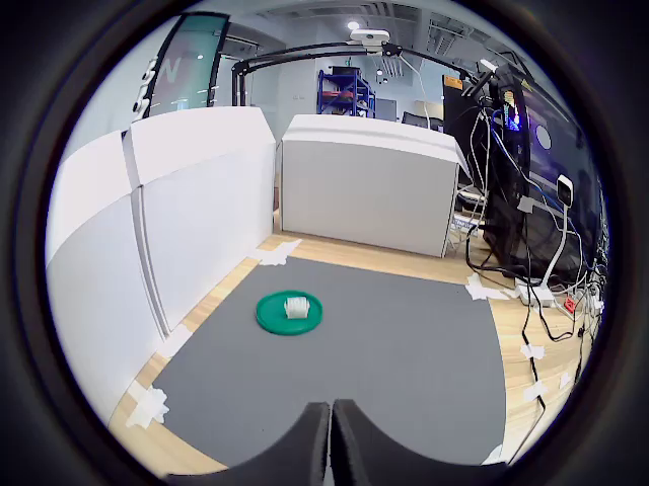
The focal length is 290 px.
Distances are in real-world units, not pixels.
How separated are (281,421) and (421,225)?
1.400ft

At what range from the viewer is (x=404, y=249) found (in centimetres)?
54.9

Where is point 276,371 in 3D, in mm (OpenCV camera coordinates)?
(-54, 126, 274)

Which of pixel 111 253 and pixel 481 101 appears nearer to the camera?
pixel 111 253

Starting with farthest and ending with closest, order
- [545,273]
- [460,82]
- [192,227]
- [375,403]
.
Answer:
[460,82]
[545,273]
[192,227]
[375,403]

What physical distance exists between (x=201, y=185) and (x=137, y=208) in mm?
121

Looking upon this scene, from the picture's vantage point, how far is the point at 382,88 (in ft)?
15.76

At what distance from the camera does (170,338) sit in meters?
0.29

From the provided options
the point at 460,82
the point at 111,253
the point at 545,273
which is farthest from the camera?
the point at 460,82

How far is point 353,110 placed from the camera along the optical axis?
4.01m

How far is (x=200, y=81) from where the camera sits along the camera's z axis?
228.8cm

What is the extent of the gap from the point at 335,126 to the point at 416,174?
0.603ft

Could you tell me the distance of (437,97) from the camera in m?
4.21

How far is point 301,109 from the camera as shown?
12.902 ft

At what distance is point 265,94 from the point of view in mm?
3695

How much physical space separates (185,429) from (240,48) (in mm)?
3899

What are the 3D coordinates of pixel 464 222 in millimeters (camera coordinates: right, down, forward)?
(386, -81, 718)

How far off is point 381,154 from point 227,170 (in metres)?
0.27

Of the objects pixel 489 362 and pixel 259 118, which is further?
pixel 259 118

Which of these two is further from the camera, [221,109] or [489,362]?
[221,109]

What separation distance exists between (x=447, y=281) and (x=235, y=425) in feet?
1.31

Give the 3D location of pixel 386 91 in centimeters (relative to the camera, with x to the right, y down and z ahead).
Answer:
(121.4, -327.7, 482.2)

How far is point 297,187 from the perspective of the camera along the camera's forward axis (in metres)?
0.56
